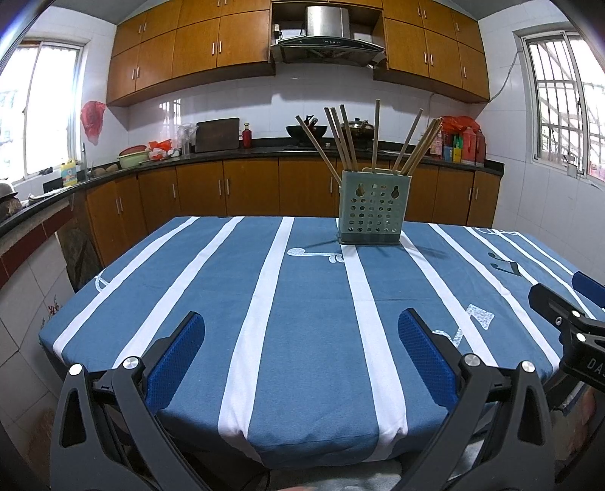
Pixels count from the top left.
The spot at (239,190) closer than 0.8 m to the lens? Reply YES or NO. NO
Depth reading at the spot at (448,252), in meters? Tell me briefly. Approximately 0.42 m.
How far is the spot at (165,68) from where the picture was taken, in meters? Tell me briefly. About 1.26 m.
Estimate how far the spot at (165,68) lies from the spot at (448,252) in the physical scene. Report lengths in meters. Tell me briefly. Straight line: 2.22 m.
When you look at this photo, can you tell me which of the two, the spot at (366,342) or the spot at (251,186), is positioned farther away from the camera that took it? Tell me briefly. the spot at (251,186)
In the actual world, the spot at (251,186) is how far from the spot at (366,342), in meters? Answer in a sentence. They're about 1.45 m apart.
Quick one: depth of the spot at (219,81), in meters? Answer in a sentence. I'd estimate 1.66 m.
